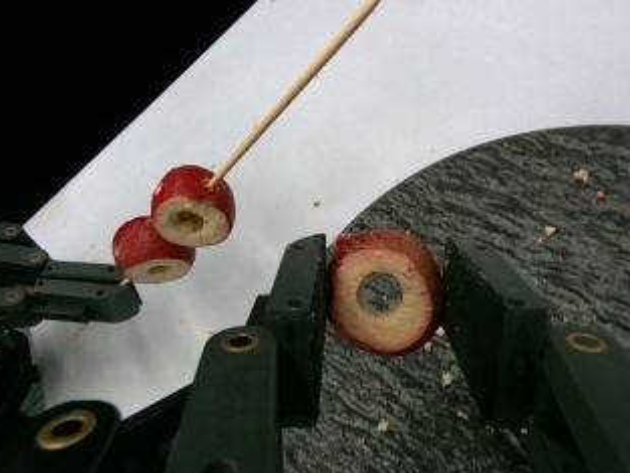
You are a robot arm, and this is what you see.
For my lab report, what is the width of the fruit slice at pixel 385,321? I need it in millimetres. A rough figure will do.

approximately 25 millimeters

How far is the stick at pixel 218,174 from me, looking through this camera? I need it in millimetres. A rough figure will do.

approximately 154 millimeters

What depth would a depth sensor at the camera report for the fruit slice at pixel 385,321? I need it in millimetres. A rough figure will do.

approximately 98 millimeters

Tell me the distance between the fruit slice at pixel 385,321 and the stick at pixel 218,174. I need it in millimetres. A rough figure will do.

approximately 88 millimeters

